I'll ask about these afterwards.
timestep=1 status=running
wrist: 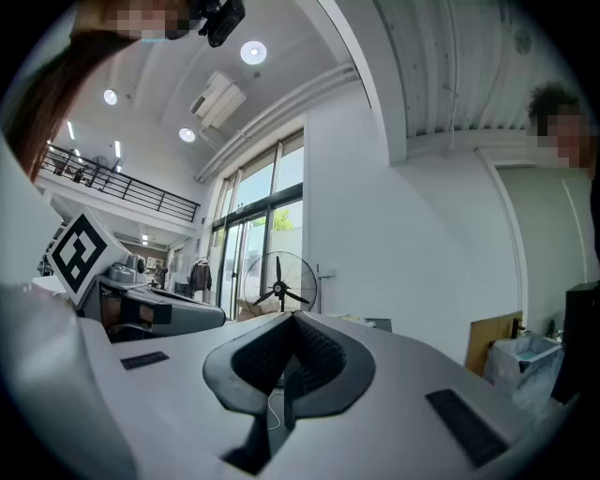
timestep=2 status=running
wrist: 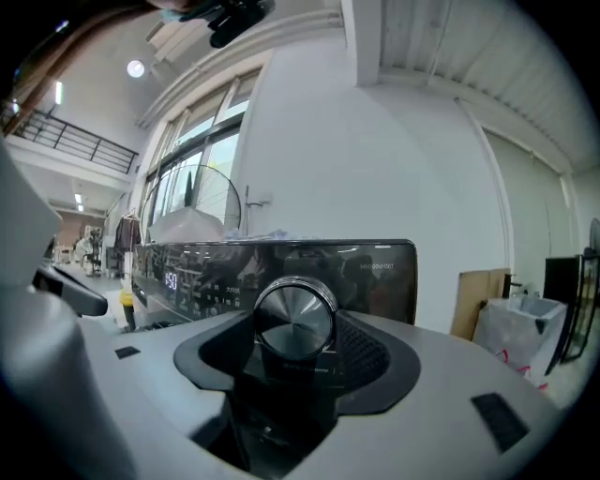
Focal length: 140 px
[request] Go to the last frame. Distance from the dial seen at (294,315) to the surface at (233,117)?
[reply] About 238 centimetres, straight-line.
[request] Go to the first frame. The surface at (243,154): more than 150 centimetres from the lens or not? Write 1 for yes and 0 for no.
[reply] 1
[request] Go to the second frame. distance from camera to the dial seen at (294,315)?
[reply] Maybe 9 centimetres.
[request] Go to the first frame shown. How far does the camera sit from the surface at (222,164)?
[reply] The surface at (222,164) sits about 388 centimetres away.
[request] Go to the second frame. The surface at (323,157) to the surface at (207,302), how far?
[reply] Best guess: 103 centimetres.
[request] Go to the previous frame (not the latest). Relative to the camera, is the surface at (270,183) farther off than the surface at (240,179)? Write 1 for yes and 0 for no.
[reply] 0
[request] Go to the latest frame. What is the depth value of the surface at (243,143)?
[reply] Close to 108 centimetres.
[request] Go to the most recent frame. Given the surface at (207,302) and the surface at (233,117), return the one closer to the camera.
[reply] The closer one is the surface at (207,302).
